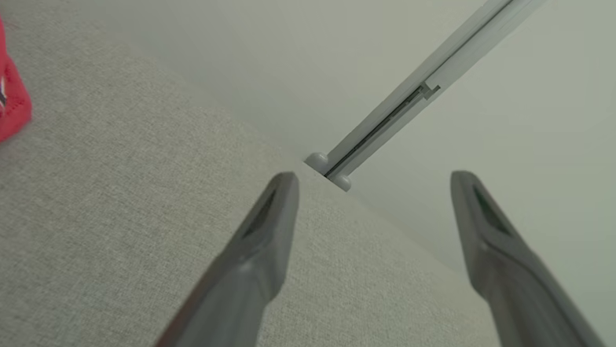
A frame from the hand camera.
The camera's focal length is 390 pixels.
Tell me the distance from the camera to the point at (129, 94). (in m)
0.335 m

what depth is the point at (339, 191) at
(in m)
0.471 m

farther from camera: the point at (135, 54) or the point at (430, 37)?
the point at (430, 37)

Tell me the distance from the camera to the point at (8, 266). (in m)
0.196 m

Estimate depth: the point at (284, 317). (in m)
0.272 m

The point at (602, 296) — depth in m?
0.950 m

